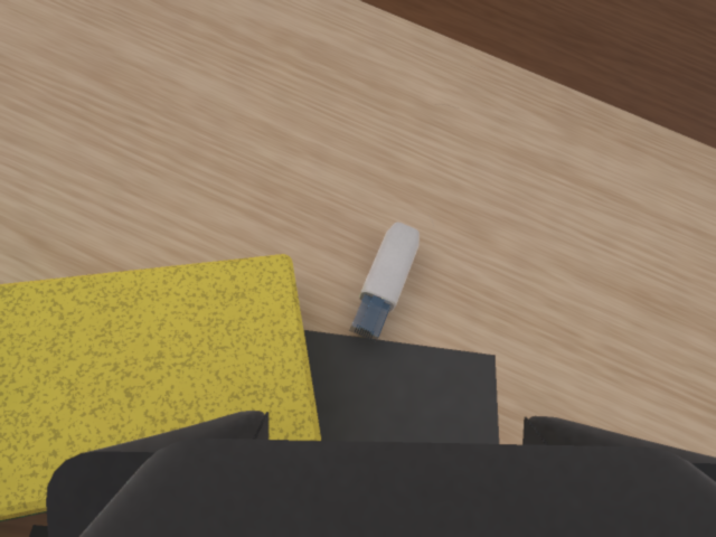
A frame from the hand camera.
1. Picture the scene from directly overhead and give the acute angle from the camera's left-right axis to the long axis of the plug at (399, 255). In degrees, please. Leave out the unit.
68
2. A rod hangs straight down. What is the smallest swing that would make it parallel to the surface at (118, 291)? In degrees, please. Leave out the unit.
90
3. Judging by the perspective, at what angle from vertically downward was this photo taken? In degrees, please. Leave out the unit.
27
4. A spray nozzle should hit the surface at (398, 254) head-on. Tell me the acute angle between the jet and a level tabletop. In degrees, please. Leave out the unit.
90
